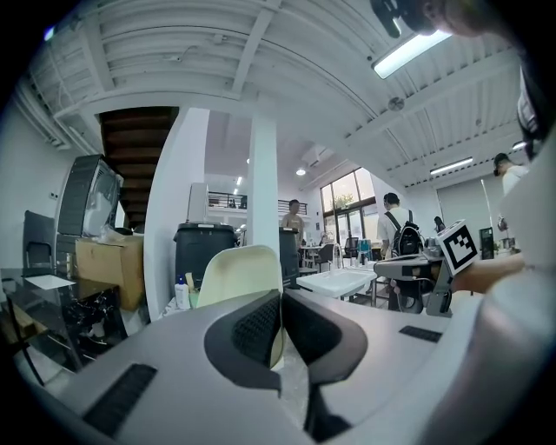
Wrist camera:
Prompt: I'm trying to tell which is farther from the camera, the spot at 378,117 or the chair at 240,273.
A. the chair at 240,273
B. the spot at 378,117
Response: B

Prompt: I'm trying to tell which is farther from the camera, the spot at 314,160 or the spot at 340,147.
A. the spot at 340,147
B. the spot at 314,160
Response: B

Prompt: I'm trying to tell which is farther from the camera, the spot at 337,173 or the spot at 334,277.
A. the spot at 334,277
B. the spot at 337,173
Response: B

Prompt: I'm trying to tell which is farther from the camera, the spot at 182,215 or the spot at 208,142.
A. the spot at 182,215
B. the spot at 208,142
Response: B

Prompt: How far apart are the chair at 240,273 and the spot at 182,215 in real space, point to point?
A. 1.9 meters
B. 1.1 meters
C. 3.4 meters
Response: A

